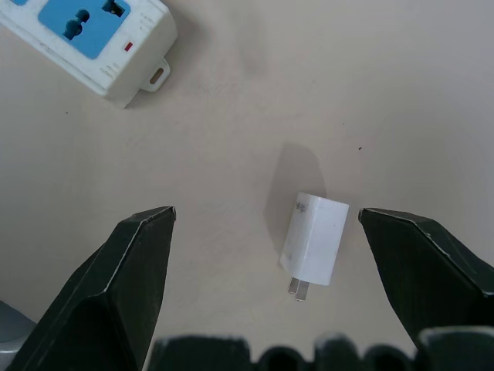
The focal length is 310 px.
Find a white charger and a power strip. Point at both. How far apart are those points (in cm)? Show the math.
White charger: at (309, 253), depth ≈ 17.6 cm
Power strip: at (110, 42), depth ≈ 15.2 cm
Offset in the image plane ≈ 15.3 cm
Depth offset = 17.6 - 15.2 = 2.4 cm
Straight-line distance = sqrt(offset in the image plane^2 + depth offset^2) = sqrt(15.3^2 + 2.4^2) = 15.5 cm
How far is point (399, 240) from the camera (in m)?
0.081
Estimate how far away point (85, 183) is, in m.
0.187
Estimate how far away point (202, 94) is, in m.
0.193
